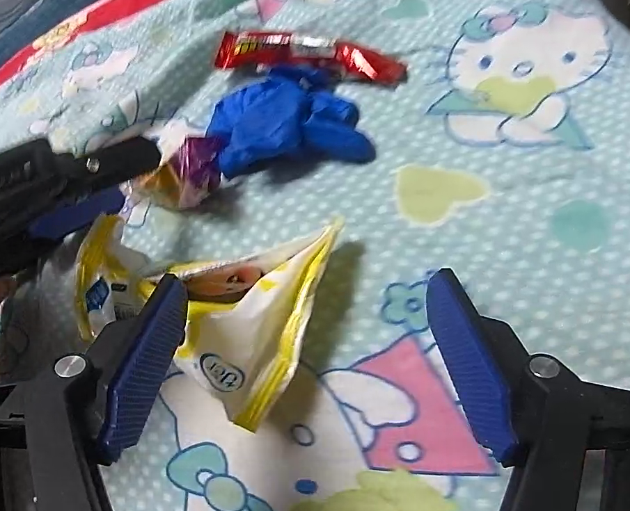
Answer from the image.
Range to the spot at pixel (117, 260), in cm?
The spot at pixel (117, 260) sits about 15.6 cm away.
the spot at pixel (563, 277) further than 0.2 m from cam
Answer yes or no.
No
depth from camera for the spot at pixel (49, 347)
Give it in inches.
The camera is 7.2 in from the spot at pixel (49, 347).
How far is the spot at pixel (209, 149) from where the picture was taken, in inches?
Its depth is about 7.2 in.
